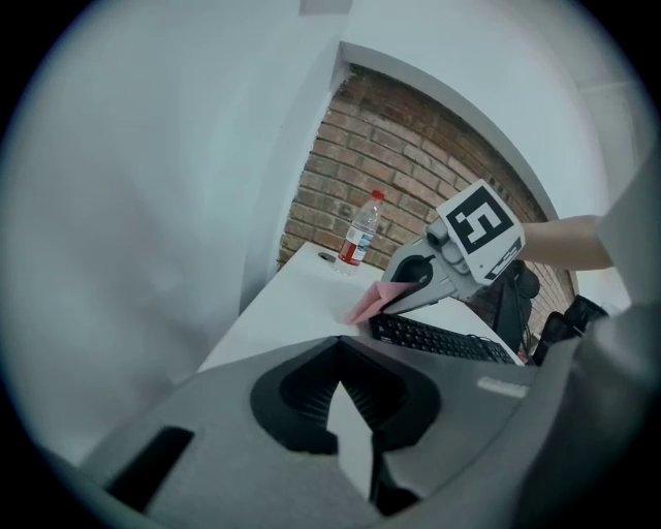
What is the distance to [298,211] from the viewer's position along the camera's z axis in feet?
1.76

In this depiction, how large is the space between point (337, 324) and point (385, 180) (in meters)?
0.50

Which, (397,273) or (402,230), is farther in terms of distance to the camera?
(402,230)

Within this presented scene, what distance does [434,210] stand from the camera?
52.0 centimetres

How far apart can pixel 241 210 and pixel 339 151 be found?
0.37 meters

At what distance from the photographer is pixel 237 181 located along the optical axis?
12.04 inches

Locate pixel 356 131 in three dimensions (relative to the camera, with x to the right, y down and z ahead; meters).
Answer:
(0.076, -0.452, 0.439)

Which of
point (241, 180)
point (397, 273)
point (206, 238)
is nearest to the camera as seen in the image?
point (397, 273)

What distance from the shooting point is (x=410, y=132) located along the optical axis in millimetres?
429

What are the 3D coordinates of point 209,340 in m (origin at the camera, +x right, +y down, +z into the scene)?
(-0.519, 0.322, 0.499)

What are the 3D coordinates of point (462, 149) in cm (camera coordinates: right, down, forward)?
(50.6, -45.2, 43.0)

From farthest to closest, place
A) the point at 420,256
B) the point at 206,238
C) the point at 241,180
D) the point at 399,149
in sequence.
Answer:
the point at 399,149 > the point at 206,238 > the point at 241,180 > the point at 420,256

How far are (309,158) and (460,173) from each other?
1.914 ft

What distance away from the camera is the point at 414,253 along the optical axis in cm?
20.0

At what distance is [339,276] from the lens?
0.39 m

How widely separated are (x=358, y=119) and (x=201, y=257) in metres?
0.67

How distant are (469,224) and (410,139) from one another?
529mm

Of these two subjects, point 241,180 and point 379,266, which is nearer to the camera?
point 241,180

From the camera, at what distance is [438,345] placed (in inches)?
8.23

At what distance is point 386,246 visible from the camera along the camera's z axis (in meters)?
0.57

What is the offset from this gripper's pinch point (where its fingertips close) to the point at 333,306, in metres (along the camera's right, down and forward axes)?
(-0.011, 0.023, 0.157)

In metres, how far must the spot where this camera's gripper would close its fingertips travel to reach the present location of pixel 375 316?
0.14

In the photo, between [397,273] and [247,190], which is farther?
[247,190]

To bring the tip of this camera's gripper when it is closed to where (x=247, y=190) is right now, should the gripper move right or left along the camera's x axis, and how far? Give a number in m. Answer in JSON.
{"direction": "left", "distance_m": 0.217}

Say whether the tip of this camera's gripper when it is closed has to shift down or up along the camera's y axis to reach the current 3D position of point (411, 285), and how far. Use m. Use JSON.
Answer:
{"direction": "up", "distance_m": 0.022}

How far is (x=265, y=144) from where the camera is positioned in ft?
0.95

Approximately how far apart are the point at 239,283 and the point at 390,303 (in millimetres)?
420
